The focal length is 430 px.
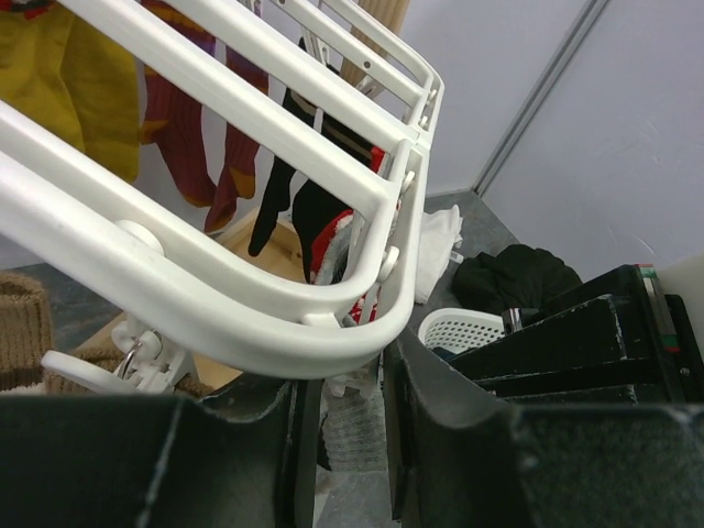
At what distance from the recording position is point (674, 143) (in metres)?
0.719

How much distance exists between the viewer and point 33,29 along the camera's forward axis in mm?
312

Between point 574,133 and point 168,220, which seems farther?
point 574,133

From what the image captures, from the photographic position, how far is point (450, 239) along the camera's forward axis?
763 millimetres

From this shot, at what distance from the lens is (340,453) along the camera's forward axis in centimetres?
17.6

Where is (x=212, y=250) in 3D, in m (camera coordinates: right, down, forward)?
(-0.033, -0.004, 0.099)

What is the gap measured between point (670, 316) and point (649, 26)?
2.683 ft

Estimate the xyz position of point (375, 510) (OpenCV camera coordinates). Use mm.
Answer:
(21, 297, 518)

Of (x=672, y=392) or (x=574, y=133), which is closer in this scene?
(x=672, y=392)

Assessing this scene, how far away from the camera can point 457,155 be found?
3.101 feet

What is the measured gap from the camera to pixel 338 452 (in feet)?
0.579

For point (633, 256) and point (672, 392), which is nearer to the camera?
point (672, 392)

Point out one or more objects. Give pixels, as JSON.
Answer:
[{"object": "hanger", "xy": [219, 297]}]

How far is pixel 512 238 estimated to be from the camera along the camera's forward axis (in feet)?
3.193

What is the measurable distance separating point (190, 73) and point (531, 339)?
0.157 m

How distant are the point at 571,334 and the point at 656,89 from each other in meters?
0.798

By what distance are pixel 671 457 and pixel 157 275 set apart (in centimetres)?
8.3

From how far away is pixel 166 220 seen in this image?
98 mm
